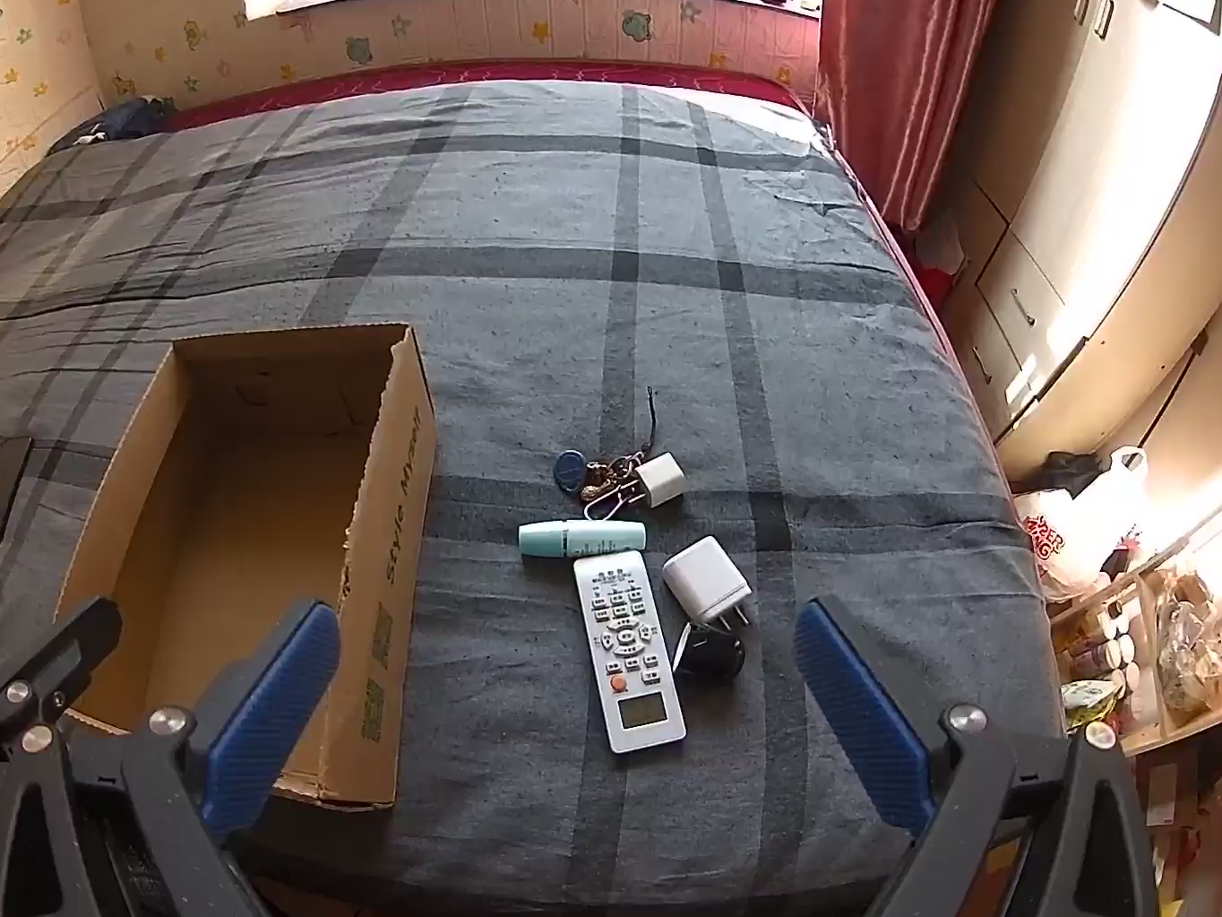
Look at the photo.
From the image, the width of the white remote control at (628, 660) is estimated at 4.7 centimetres.
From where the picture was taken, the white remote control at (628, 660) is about 32.7 centimetres away.
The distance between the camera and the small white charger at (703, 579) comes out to 35.3 centimetres.
